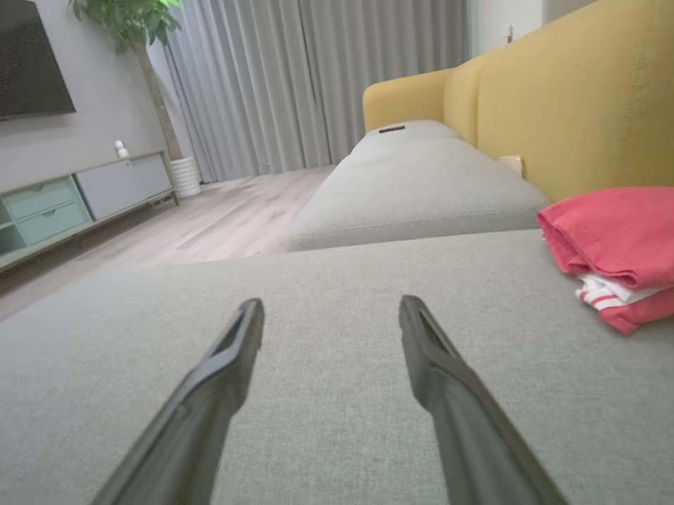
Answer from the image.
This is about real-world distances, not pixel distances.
Input: Tell me the distance between the point at (302,144) and the point at (495,376).
Output: 395 cm.
Input: In the actual world, the point at (21,255) is how far from the point at (164,73)?
Output: 268 cm.
Input: Please tell me the depth of the point at (145,305) as seen from the camera.
Output: 41 cm.
Input: Tell me the distance from the camera to the point at (346,110).
Output: 373 cm.
Input: Which is the more faraway one, the point at (156,113) or the point at (495,376)?
Output: The point at (156,113).
Input: Which object lies further away from the lens, the point at (164,73) or the point at (21,255)?
Output: The point at (164,73).
